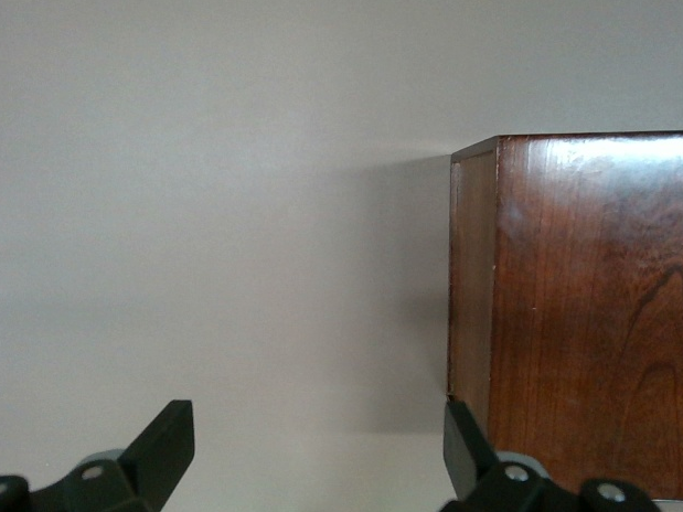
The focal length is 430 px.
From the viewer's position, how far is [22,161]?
0.607m

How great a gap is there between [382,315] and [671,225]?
35.1 centimetres

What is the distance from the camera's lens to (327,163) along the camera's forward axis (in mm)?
582

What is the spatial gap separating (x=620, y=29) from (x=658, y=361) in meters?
0.416

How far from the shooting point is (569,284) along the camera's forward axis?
0.374 meters

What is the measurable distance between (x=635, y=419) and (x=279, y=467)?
1.599 ft

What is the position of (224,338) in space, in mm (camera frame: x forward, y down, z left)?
(628, 121, 172)

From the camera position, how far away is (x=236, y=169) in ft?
1.938

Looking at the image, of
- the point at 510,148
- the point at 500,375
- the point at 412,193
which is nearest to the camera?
the point at 510,148

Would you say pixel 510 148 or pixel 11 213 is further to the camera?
pixel 11 213

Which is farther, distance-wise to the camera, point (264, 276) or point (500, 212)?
point (264, 276)

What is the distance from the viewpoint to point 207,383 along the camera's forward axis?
2.103ft

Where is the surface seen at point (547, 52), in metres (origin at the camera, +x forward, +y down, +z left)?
(0.544, -0.260, -0.264)

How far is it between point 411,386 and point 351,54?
0.466m

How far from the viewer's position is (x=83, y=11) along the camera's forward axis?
0.571 meters

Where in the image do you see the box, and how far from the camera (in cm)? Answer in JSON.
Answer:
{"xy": [584, 313], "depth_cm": 37.7}

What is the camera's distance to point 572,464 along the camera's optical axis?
0.399m

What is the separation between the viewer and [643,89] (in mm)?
543
